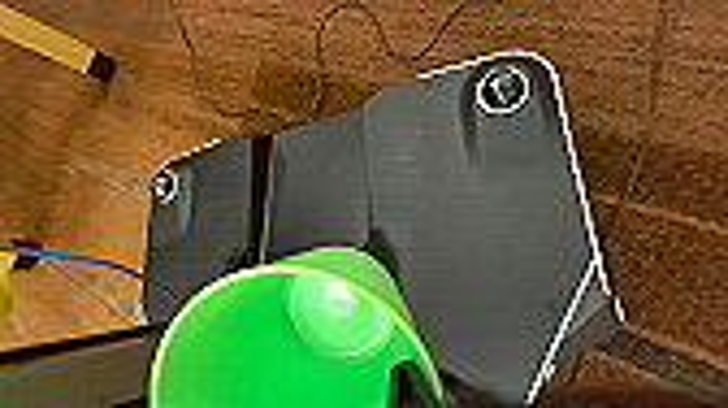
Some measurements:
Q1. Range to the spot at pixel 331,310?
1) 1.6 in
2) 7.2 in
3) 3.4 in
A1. 2

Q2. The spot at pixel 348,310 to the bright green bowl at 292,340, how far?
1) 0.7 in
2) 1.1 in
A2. 2

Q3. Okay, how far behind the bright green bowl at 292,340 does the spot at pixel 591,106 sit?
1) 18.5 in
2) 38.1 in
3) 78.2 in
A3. 1

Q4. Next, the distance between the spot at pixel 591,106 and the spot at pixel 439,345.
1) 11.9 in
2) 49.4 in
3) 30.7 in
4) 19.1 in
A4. 4

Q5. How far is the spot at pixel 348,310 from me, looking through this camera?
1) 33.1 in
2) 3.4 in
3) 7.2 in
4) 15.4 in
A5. 3

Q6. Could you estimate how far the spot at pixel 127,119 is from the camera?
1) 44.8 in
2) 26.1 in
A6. 1

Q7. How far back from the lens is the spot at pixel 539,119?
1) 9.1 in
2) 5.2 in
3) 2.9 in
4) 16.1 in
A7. 4

